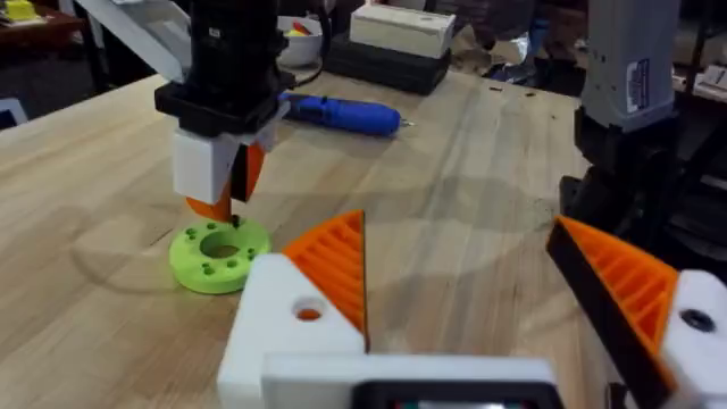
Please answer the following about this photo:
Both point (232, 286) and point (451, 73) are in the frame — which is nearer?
point (232, 286)

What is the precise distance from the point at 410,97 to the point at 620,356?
2.196 feet

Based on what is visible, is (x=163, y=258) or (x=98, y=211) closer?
(x=163, y=258)

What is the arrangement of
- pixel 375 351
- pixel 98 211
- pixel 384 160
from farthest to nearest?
1. pixel 384 160
2. pixel 98 211
3. pixel 375 351

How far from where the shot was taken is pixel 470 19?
1.309 m

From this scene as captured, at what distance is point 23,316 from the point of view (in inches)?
12.54

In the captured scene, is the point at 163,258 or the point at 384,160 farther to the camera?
the point at 384,160

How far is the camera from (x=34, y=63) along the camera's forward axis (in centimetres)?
300.6

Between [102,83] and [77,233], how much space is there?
8.237 feet

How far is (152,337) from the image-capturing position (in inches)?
12.40

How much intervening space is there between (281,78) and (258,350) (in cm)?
25.3

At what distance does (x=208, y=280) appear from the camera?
342 mm

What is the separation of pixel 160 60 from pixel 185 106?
44 mm

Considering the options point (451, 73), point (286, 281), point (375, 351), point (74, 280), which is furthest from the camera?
point (451, 73)

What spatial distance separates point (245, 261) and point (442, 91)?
0.597m

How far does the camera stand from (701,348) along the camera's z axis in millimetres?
127

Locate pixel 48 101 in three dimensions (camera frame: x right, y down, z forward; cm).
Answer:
(-190.1, -65.2, 252.0)

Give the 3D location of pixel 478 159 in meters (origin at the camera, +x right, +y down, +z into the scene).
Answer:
(0.173, -0.071, 0.603)

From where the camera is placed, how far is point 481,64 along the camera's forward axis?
1086 mm

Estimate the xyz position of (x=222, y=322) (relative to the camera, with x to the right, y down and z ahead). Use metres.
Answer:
(-0.111, 0.091, 0.333)

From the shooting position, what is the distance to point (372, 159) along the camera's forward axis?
0.571 m

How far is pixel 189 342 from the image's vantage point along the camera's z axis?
31.5cm

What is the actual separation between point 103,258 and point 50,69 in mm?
3389
